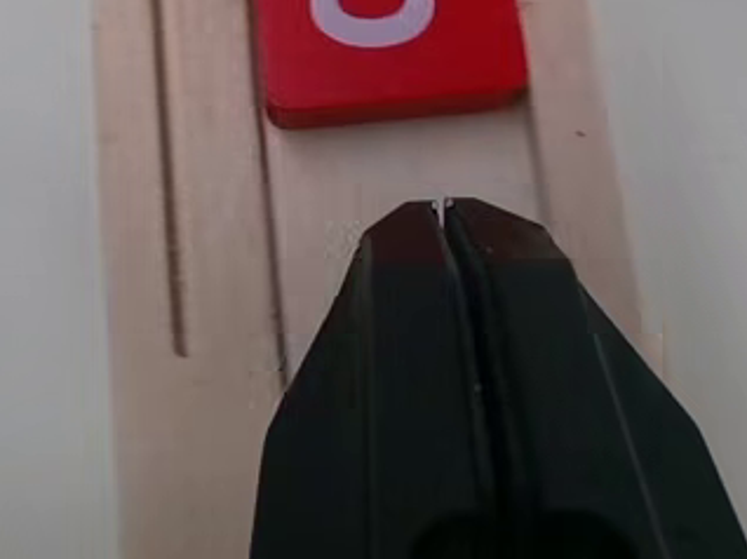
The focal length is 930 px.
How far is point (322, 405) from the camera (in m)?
0.069
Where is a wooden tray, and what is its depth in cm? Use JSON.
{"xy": [233, 217], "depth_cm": 11.7}
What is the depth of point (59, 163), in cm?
12.2
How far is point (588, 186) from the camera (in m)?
0.123
